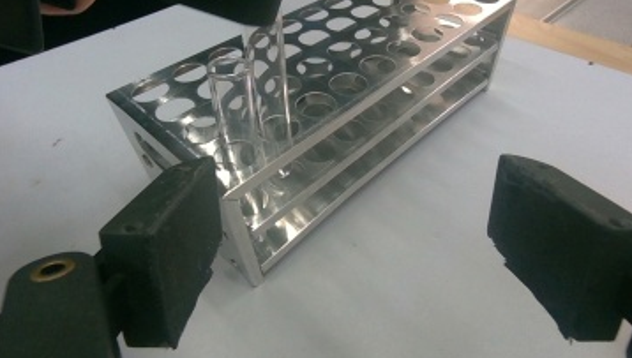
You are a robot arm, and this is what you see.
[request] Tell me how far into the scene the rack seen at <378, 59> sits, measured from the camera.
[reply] 20.7 centimeters.
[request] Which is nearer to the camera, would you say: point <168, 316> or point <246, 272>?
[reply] Point <168, 316>.
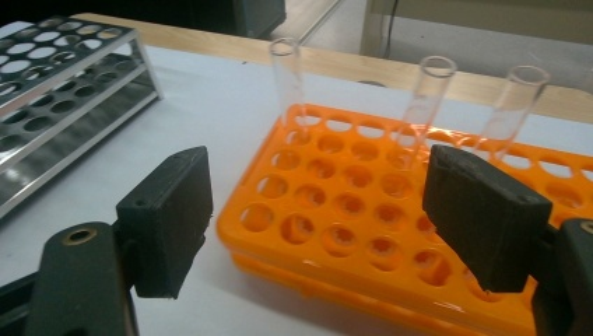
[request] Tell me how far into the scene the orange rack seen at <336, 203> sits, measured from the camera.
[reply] 16.8 centimeters.
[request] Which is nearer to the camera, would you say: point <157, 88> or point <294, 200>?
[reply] Point <294, 200>.
